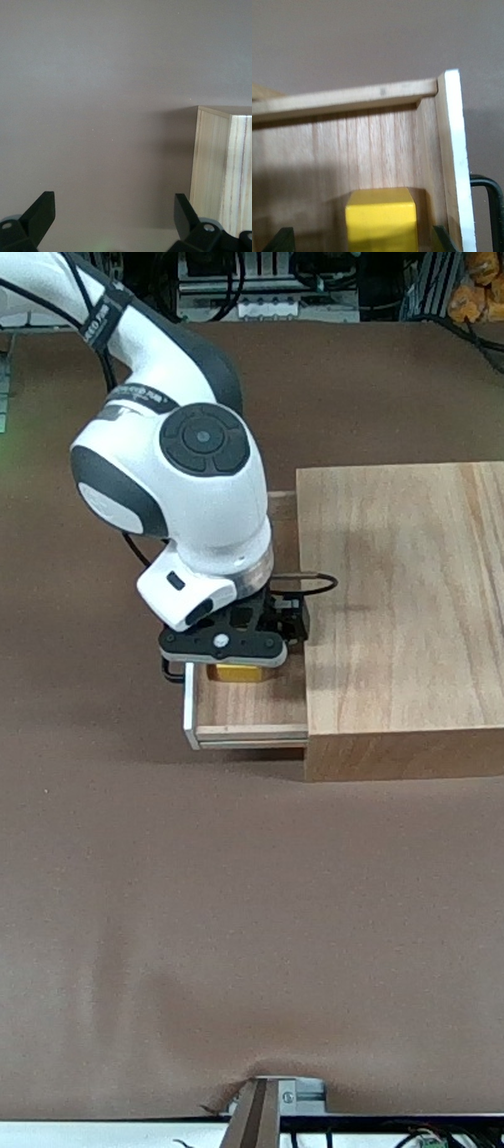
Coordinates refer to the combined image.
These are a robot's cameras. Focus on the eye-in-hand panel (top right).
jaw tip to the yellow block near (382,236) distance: 17 mm
